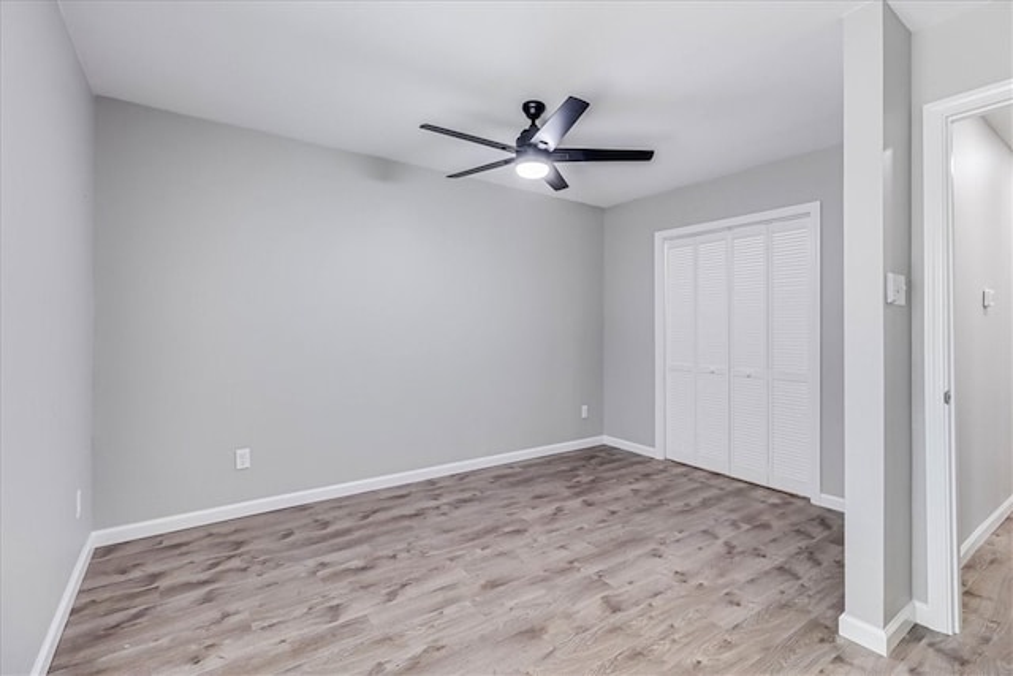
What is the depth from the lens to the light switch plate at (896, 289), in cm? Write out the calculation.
Opposite edges: (896, 273), (896, 305)
Real size across the line of sight: about 12.8 cm
Size in pixels = 305 - 273 = 32 px
Focal length: about 480 px
Depth = focal length * real size / size in pixels = 480 * 12.8 / 32 = 192.0 cm
